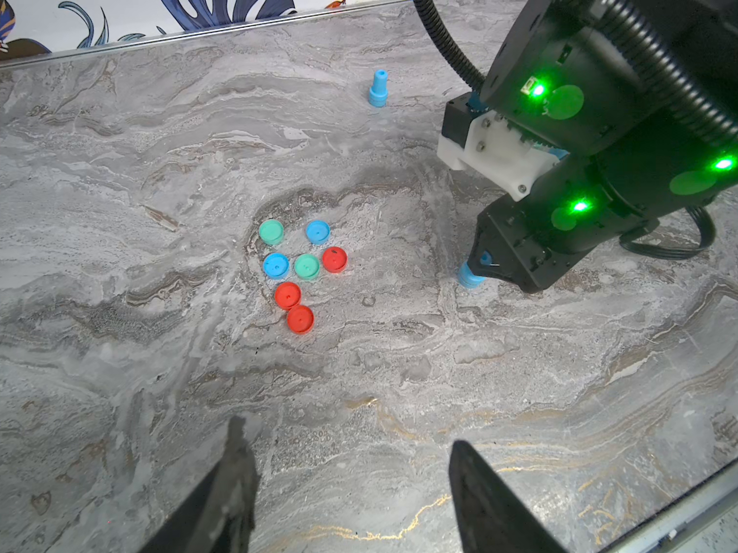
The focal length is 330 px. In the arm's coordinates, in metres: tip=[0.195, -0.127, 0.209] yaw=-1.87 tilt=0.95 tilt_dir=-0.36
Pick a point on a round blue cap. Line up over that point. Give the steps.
Round blue cap: at (276, 265)
Where the gripper would land: (332, 458)
Offset right in the image ≈ -0.062 m
Offset up in the image ≈ 0.166 m
Image right, in the arm's axes = (cos(yaw), sin(yaw)) = (cos(-1.87), sin(-1.87)) = (-0.295, -0.956)
Image up, in the arm's axes = (-sin(yaw), cos(yaw)) = (0.956, -0.295)
Move = offset right × image right + offset up × image up = -0.062 × (-0.295, -0.956) + 0.166 × (0.956, -0.295) = (0.177, 0.010) m
Target = tip + move = (0.195, -0.127) + (0.177, 0.010) = (0.372, -0.117) m
Distance to move = √(0.177² + 0.010²) = 0.177 m
Lined up already (within 0.02 m)? 0.177 ≥ 0.02, so no
